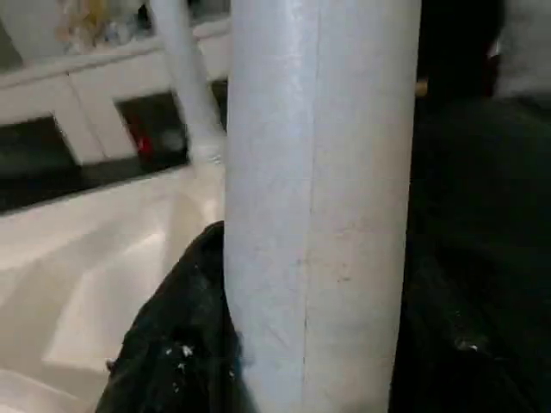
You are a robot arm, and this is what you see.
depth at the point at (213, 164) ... 19 in
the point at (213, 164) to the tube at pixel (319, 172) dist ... 17 in
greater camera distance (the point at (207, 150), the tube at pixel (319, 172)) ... The point at (207, 150)
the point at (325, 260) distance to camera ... 3 in
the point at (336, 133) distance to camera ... 3 in
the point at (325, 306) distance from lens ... 3 in
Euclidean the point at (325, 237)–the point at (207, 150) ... 17 in
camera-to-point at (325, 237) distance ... 3 in
